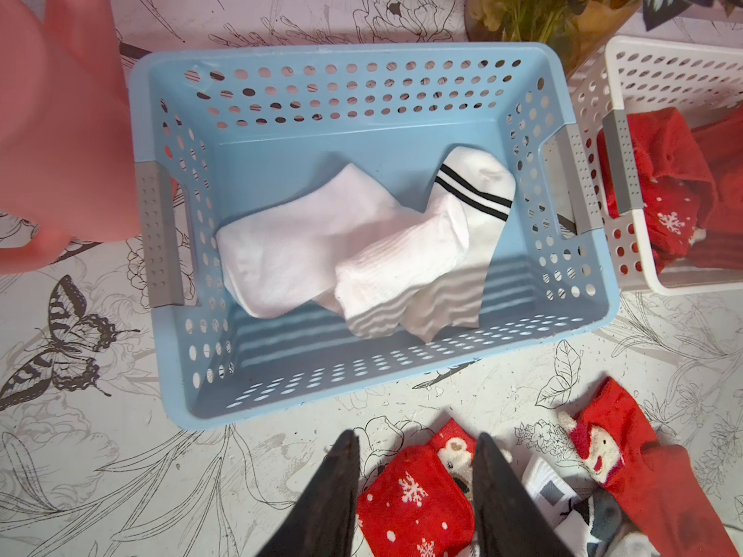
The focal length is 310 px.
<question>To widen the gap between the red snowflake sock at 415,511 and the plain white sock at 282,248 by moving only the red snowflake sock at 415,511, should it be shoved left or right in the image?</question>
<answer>Right</answer>
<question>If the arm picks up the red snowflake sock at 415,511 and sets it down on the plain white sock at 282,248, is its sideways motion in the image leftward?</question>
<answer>Yes</answer>
